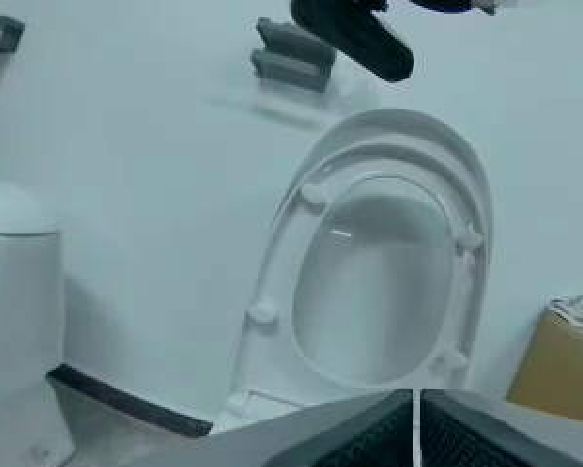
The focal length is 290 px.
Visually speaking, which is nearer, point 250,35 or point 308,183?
point 308,183

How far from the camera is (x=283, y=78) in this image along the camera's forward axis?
664 mm

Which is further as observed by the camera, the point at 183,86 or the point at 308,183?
the point at 183,86

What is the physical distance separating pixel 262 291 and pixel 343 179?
0.700ft

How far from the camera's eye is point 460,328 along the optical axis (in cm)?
40.3

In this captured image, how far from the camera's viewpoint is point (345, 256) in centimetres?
48.1

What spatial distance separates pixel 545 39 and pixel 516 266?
2.095 ft

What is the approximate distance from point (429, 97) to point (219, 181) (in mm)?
533

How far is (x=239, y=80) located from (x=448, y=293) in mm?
658

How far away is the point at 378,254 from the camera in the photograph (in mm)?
473

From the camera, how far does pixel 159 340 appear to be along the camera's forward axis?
86.0 centimetres

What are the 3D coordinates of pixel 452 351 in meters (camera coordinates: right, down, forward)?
(0.246, 0.196, 0.398)

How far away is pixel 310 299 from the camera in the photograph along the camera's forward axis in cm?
48.8

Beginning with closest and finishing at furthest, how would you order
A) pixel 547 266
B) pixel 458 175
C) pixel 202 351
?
1. pixel 458 175
2. pixel 547 266
3. pixel 202 351

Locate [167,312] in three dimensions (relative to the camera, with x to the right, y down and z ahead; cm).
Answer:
(-35.2, 21.2, 83.8)

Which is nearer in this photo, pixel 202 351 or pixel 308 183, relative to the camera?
pixel 308 183

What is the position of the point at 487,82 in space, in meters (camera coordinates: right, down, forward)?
(0.433, -0.381, 0.546)

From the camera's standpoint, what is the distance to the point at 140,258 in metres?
0.83

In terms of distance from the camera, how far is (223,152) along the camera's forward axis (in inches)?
28.82

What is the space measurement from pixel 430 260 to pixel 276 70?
541 mm

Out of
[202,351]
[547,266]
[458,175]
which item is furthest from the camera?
[202,351]

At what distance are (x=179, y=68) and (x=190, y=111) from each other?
11.5 centimetres

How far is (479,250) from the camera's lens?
39.4 cm
